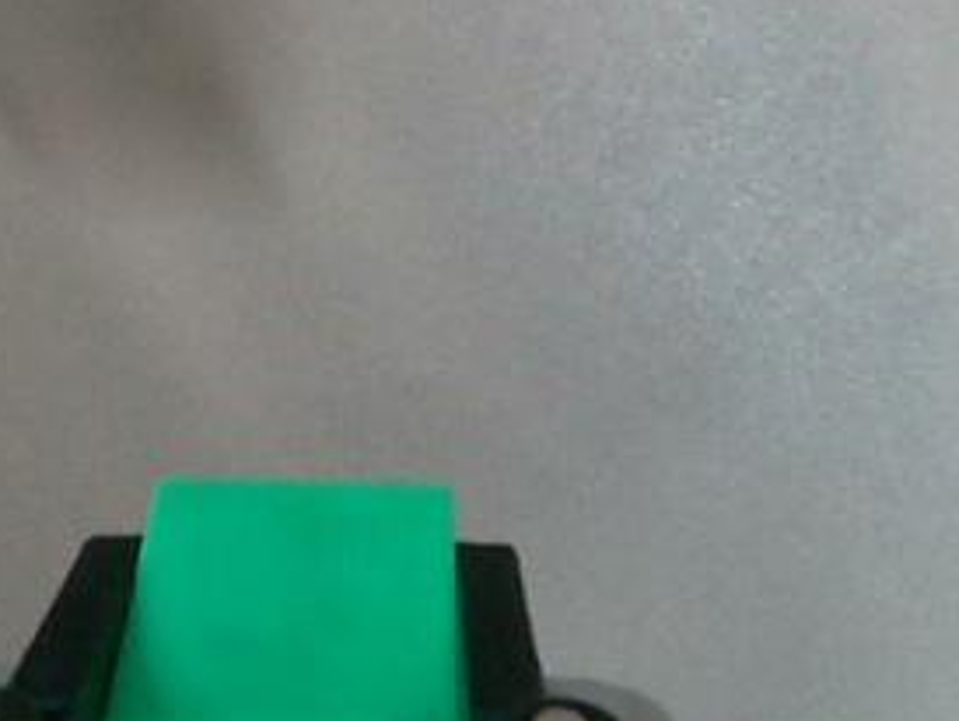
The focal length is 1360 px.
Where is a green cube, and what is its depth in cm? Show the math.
Pixel: (288, 712)
Edges: (106, 712), (467, 712)
Size in the image = 467 − 106 = 361 px
True size ≈ 3.3 cm
Distance from the camera = focal length × true size / size in the image = 1360 × 3.3 / 361 = 12.4 cm
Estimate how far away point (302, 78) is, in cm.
21.6
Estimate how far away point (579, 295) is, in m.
0.233
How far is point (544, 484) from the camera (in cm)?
25.1
